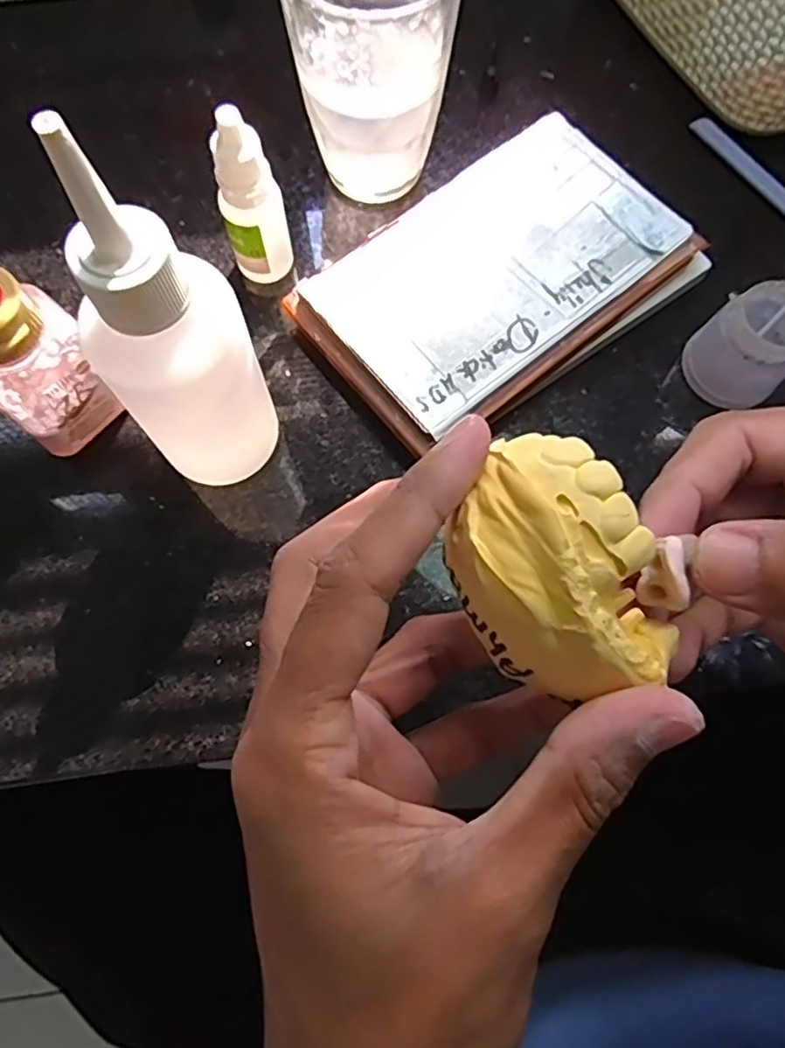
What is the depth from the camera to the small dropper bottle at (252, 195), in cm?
26.1
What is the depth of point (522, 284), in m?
0.269
